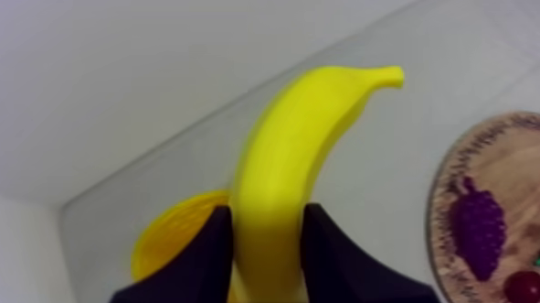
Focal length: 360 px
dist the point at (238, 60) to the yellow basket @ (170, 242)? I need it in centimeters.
Around 27.2 cm
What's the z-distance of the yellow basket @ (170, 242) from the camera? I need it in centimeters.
Around 46.1 cm
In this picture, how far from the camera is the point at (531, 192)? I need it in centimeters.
Around 41.0 cm
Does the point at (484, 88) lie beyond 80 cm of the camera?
No
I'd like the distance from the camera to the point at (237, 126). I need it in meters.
Around 0.553 m
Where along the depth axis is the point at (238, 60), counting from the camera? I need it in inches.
Around 19.5 in
